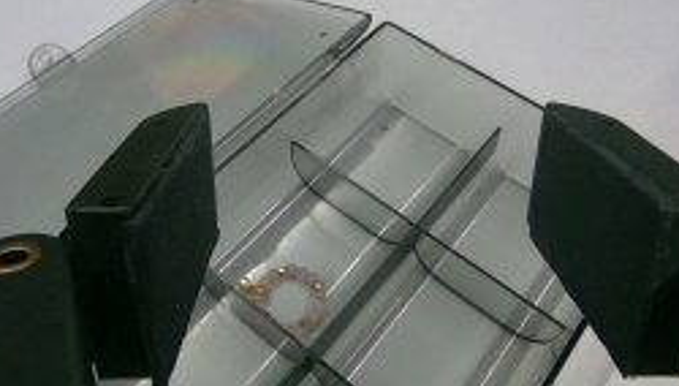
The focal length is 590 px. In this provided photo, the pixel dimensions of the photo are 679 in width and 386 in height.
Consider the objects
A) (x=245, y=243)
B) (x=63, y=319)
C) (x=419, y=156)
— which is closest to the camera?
(x=63, y=319)

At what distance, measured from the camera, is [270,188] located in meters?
0.241

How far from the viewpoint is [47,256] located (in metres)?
0.073

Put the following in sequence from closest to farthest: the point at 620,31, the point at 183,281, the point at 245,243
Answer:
1. the point at 183,281
2. the point at 245,243
3. the point at 620,31

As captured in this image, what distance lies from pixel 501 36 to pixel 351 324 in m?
0.177

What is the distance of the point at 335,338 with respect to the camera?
0.211 m

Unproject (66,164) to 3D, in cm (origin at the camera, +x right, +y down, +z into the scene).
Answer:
(-11.7, -1.2, 25.0)

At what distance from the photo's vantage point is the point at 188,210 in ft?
0.301

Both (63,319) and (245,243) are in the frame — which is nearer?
(63,319)

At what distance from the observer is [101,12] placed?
1.004 ft

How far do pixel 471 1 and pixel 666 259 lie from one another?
0.271m

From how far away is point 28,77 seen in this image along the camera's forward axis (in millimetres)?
281

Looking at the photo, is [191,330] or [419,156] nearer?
[191,330]

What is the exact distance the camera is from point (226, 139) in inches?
8.18

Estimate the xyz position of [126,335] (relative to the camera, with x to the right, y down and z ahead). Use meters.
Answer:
(-0.028, 0.019, 0.078)

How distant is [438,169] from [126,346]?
0.195 m

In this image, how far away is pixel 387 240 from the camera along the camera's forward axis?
229 millimetres

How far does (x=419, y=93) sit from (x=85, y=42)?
171mm

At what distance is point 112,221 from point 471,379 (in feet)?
0.546

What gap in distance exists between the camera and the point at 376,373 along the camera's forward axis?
20.8cm

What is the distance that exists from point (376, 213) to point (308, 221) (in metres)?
0.031

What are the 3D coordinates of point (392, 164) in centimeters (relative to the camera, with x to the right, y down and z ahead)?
(2.3, -1.3, 25.8)
